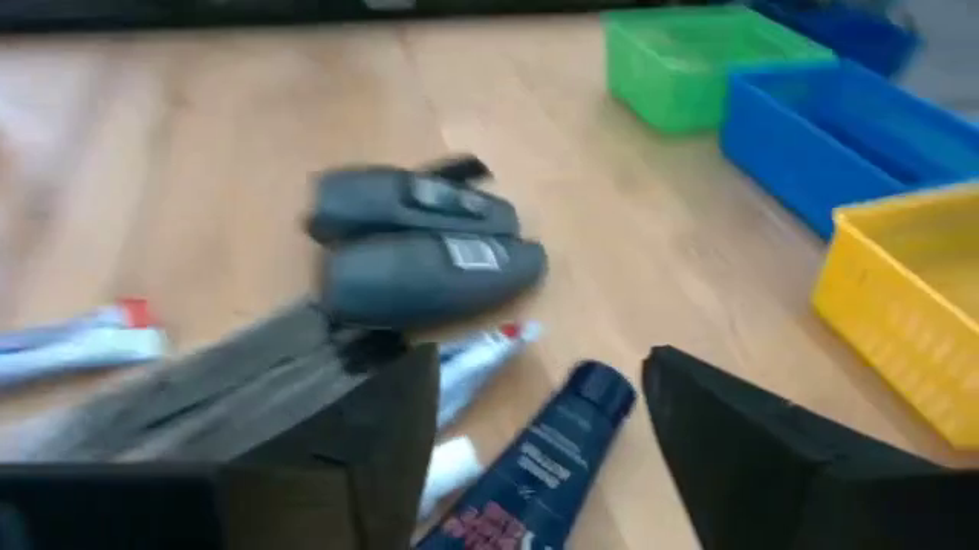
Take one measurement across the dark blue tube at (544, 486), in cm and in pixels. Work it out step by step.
Physical span ~ 3.3 cm
Opposite edges: (505, 451), (577, 515)
Span in the image = sqrt((577 - 505)**2 + (515 - 451)**2) = 96 px
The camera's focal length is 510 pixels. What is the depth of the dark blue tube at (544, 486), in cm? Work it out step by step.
Depth = focal length * physical span / span in the image = 510 * 3.3 / 96 = 17.5 cm
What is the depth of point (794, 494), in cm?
6.2
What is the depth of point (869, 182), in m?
0.273
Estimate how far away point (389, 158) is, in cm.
34.1
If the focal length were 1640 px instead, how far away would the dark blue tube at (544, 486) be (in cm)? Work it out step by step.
Depth = focal length * physical span / span in the image = 1640 * 3.3 / 96 = 56.4 cm
